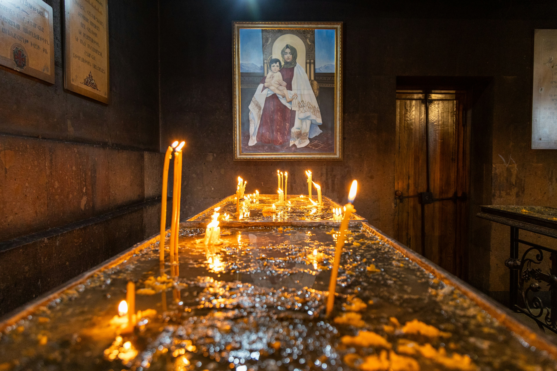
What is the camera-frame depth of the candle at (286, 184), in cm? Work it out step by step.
Edge pixels: (286, 171), (284, 201)
Actual size across the line of sight ≈ 31.8 cm
Size in pixels = √((286 − 284)² + (201 − 171)²) = 30 px
Focal length ≈ 310 px
Depth = focal length × actual size ÷ size in pixels = 310 × 31.8 ÷ 30 = 328.6 cm
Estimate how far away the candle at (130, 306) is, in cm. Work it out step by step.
Edge pixels: (133, 282), (128, 332)
Actual size across the line of sight ≈ 13.1 cm
Size in pixels = √((133 − 128)² + (332 − 282)²) = 50 px
Depth = focal length × actual size ÷ size in pixels = 310 × 13.1 ÷ 50 = 81.2 cm
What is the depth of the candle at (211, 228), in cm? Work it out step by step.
Edge pixels: (216, 207), (211, 244)
Actual size across the line of sight ≈ 17.6 cm
Size in pixels = √((216 − 211)² + (244 − 207)²) = 37 px
Depth = focal length × actual size ÷ size in pixels = 310 × 17.6 ÷ 37 = 147.5 cm
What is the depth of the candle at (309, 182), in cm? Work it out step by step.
Edge pixels: (307, 170), (311, 198)
Actual size across the line of sight ≈ 30.0 cm
Size in pixels = √((311 − 307)² + (198 − 170)²) = 28 px
Depth = focal length × actual size ÷ size in pixels = 310 × 30.0 ÷ 28 = 332.1 cm
